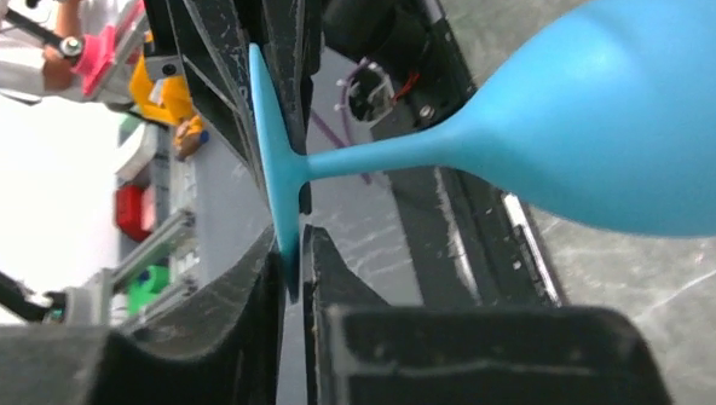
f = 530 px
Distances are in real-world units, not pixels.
Let me check the distance from the spot at (185, 186) to the spot at (40, 246). Answer: The distance separating the spot at (185, 186) and the spot at (40, 246) is roughly 197.5 cm.
Let me check the distance from the spot at (380, 281) to the spot at (56, 314). Answer: The distance separating the spot at (380, 281) and the spot at (56, 314) is roughly 70.1 cm.
Let me check the distance from the spot at (584, 192) to the spot at (243, 308). Answer: The distance separating the spot at (584, 192) and the spot at (243, 308) is roughly 10.3 cm.
What's the camera depth reading for the spot at (56, 314)? Answer: The spot at (56, 314) has a depth from the camera of 91.9 cm.
